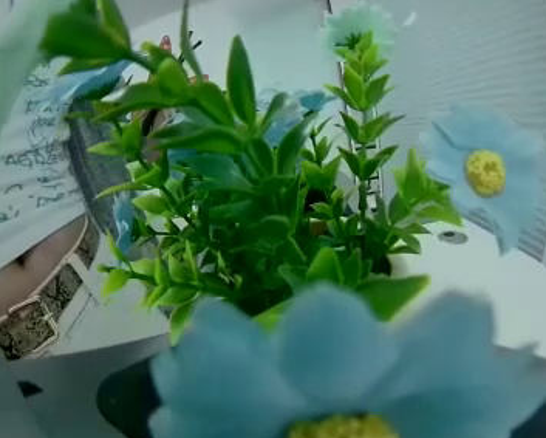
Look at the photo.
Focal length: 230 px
Input: What depth would a depth sensor at the camera report for the spot at pixel (494, 280) in meters?
Output: about 0.27 m
Input: What depth would a depth sensor at the camera report for the spot at pixel (303, 20) in meters?
Output: about 1.78 m
Input: What depth would a depth sensor at the camera report for the spot at pixel (255, 34) in meters?
Output: about 1.90 m
Input: What depth would a depth sensor at the camera report for the spot at pixel (497, 276) in meters?
Output: about 0.27 m
Input: What depth would a depth sensor at the camera report for the spot at pixel (286, 81) in meters?
Output: about 2.01 m
Input: What depth would a depth sensor at the camera report for the spot at pixel (316, 11) in meters?
Output: about 1.73 m
Input: Estimate, in the real 3D scene, the distance from the spot at pixel (255, 34) to the spot at pixel (494, 280). [meters]
Output: about 2.51 m
Input: Find the distance between the spot at pixel (500, 79) and the camera. [meters]
Output: about 0.33 m
